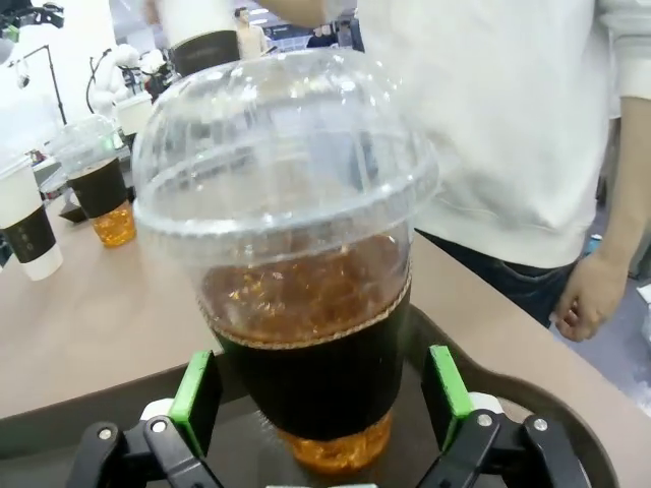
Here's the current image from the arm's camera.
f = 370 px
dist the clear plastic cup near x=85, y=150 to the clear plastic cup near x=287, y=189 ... 16.1 in
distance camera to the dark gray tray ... 6.9 in
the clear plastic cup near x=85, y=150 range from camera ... 14.2 in
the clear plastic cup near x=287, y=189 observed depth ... 3.1 in
